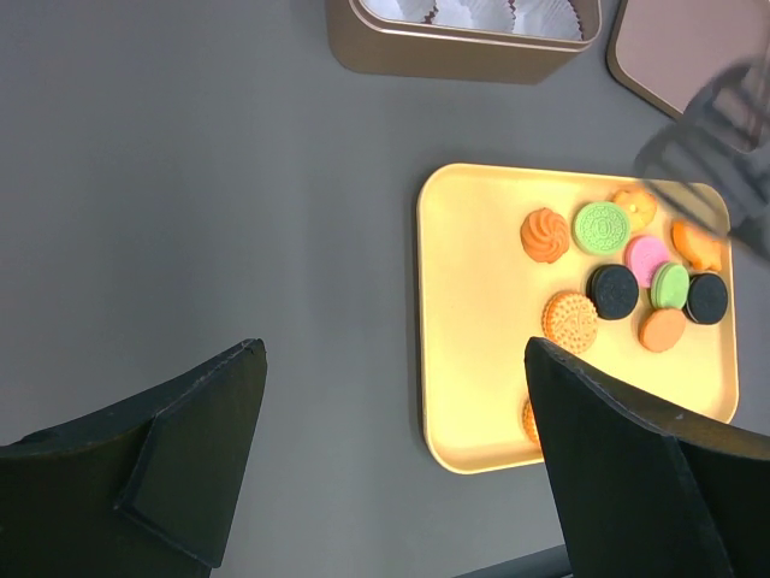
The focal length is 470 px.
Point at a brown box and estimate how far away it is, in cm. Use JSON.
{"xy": [373, 45], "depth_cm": 29.5}
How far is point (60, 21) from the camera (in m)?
0.267
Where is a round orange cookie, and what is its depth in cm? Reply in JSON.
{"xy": [570, 319], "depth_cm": 36.2}
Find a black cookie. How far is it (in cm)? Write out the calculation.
Position in the image: (614, 288)
Endpoints: (600, 266), (627, 316)
Apparent size = √((627 − 600)² + (316 − 266)²) = 57 px
True size ≈ 4.7 cm
Depth = focal length × true size ÷ apparent size = 470 × 4.7 ÷ 57 = 38.8 cm
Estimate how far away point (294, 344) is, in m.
0.303
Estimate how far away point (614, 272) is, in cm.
37.6
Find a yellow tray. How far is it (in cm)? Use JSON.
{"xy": [485, 294], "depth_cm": 34.9}
